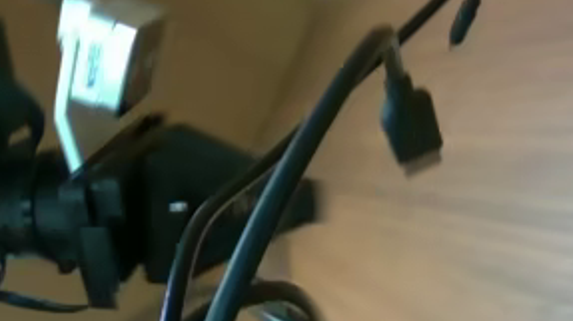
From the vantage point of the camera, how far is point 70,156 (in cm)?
28.2

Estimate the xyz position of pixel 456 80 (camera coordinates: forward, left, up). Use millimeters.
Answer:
(613, -145, 68)

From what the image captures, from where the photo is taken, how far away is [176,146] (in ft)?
0.98

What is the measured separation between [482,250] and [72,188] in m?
0.33

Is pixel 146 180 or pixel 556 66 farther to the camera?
pixel 556 66

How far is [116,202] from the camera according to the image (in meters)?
0.27

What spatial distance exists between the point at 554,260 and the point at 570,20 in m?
0.19

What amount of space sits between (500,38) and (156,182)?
0.39 metres

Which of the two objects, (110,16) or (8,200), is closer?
(110,16)

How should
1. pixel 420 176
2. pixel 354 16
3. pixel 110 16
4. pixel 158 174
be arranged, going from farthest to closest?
pixel 354 16 → pixel 420 176 → pixel 158 174 → pixel 110 16

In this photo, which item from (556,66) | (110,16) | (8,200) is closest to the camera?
(110,16)

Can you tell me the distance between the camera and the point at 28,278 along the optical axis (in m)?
0.88

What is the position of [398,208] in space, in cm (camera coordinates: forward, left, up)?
(60.4, -9.7, -4.5)

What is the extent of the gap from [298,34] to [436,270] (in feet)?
1.76

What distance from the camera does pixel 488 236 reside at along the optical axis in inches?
19.40

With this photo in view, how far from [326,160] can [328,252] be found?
0.427 ft

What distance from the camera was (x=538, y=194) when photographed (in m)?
0.47

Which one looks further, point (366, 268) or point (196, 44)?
point (196, 44)

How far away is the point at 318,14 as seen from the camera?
0.97 meters

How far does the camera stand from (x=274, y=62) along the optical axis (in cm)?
97.6

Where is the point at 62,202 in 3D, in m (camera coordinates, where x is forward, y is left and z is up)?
(0.266, 0.096, -0.017)

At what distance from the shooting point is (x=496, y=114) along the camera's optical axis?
0.54 meters

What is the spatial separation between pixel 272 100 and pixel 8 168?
0.69 m
